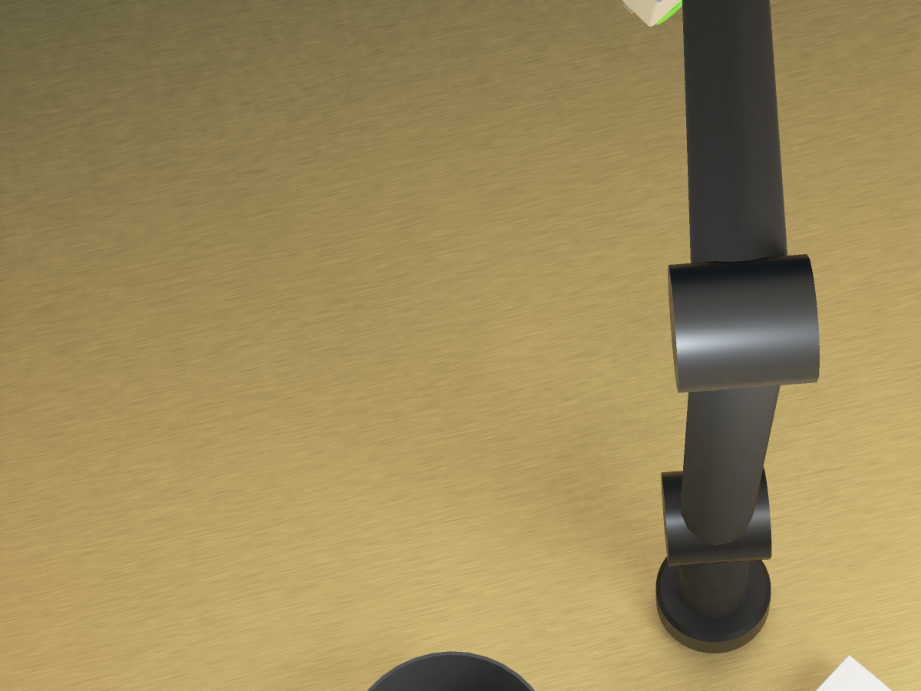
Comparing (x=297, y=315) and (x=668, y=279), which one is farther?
(x=297, y=315)

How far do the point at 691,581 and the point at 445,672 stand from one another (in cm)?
21.4

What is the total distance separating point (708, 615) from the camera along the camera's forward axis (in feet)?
6.446

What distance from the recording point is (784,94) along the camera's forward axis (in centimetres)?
223.4

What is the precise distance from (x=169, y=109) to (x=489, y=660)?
68.3cm

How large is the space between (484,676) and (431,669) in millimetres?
44

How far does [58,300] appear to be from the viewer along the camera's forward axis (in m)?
2.198

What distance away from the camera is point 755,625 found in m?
1.965

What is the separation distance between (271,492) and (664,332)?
37.9 centimetres

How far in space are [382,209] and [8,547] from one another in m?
0.461

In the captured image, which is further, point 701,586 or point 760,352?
point 701,586

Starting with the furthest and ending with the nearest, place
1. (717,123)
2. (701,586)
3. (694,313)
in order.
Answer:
(701,586), (717,123), (694,313)

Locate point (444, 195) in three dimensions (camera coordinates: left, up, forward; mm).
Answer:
(15, 140, 2215)

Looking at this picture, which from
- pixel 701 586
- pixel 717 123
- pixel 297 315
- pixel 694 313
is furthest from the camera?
pixel 297 315

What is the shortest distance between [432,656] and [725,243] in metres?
0.652

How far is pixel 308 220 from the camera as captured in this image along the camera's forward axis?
87.18 inches

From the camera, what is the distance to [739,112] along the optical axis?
1432 millimetres

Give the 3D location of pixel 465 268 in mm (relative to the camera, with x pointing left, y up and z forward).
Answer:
(-5, 71, 2177)

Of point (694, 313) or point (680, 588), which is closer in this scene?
point (694, 313)

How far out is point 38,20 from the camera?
2.345 metres

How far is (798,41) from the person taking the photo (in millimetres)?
2260

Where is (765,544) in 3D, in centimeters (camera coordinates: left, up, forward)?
(-23.3, -15.2, 181.6)

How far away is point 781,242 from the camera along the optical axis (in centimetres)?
137.7
